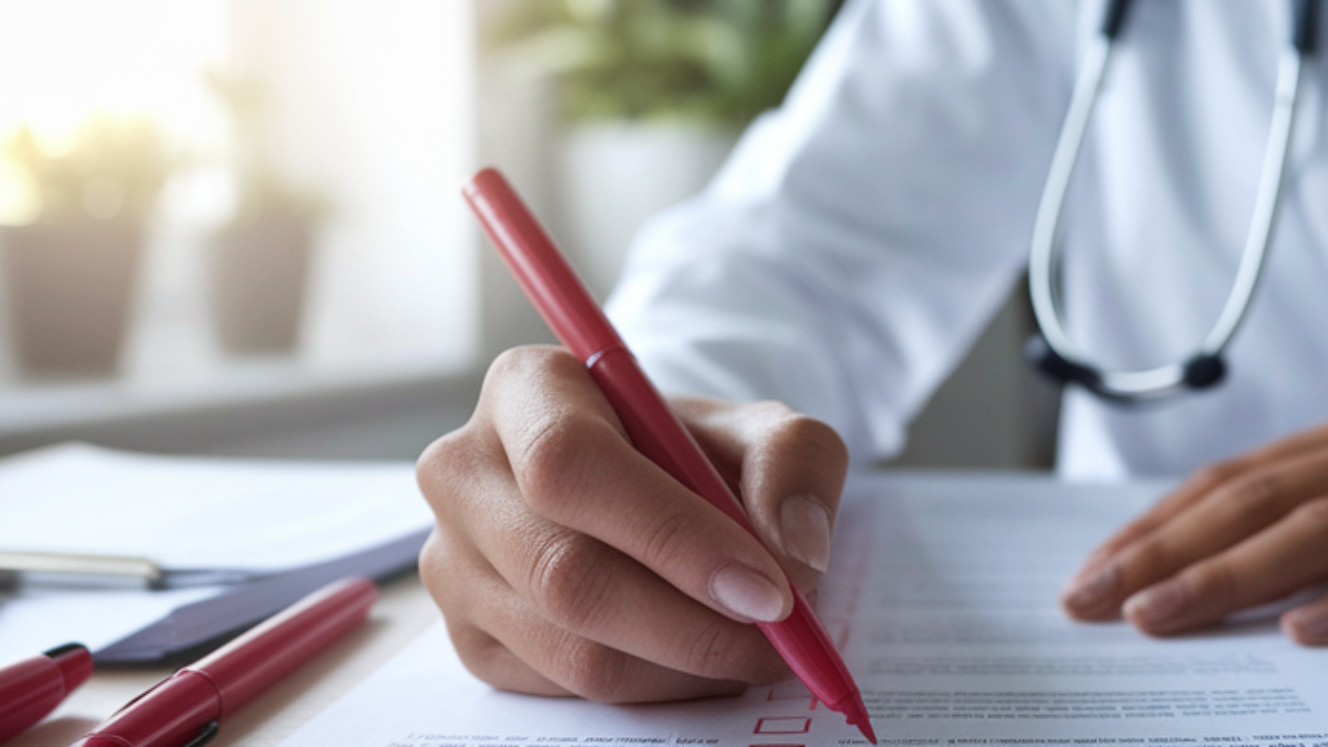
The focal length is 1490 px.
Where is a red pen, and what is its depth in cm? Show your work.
Pixel: (648, 417)
Endpoints: (476, 172), (874, 734)
Span in pixels = sqrt((874 - 476)^2 + (734 - 172)^2) = 689 px
Real span ≈ 10.0 cm
Distance from the camera = focal length * real span / span in pixels = 1490 * 10.0 / 689 = 21.6 cm
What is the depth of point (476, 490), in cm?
21.7
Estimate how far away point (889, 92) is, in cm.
43.7
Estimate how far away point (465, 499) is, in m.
0.22
